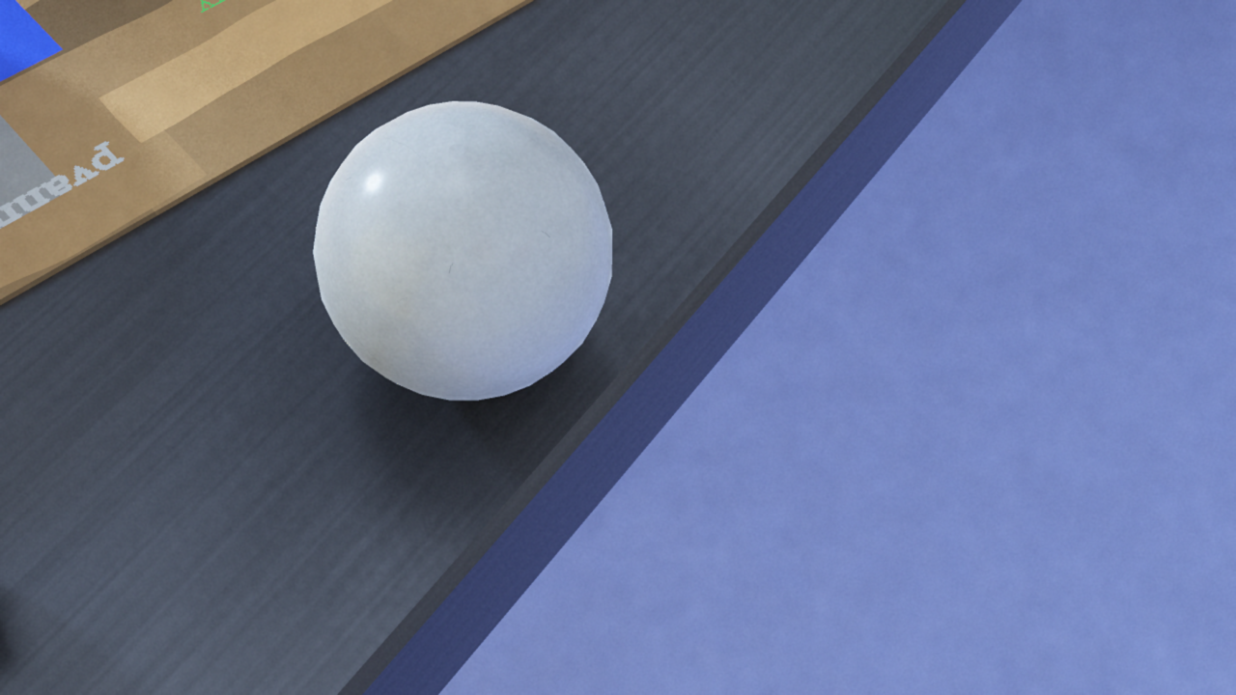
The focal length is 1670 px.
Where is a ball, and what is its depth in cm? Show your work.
Location: (463, 250)
Opposite edges: (335, 173), (591, 327)
Span in pixels = √((591 - 335)² + (327 - 173)²) = 299 px
True span ≈ 4.1 cm
Distance = focal length × true span / span in pixels = 1670 × 4.1 / 299 = 22.9 cm
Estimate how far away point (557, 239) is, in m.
0.225
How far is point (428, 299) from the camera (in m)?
0.222
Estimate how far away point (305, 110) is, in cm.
28.5
